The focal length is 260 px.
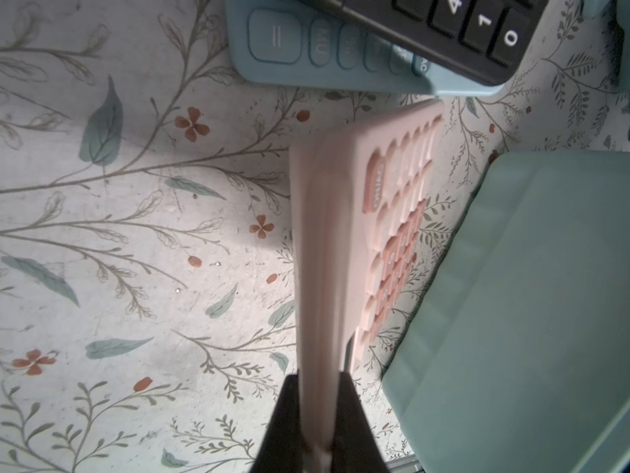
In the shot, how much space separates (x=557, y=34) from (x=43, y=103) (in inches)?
12.93

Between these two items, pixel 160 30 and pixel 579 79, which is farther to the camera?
pixel 579 79

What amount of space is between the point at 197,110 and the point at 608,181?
230mm

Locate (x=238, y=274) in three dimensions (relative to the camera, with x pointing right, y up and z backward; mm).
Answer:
(-48, -22, -166)

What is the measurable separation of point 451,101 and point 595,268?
0.128m

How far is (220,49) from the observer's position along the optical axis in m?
0.121

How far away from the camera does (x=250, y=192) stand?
0.494 ft

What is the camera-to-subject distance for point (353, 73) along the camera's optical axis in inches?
5.14

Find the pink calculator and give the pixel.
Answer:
(319, 246)

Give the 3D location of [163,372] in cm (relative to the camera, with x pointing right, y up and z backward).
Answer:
(-9.6, -8.1, -16.8)

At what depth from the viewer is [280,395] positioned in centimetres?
8.2

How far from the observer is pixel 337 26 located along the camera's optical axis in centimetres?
12.0

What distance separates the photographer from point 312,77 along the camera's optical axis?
12.6 cm

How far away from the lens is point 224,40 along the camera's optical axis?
0.121 metres

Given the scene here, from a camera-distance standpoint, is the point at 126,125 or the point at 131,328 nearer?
the point at 126,125

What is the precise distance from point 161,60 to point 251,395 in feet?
0.695

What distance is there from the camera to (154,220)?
0.442 feet
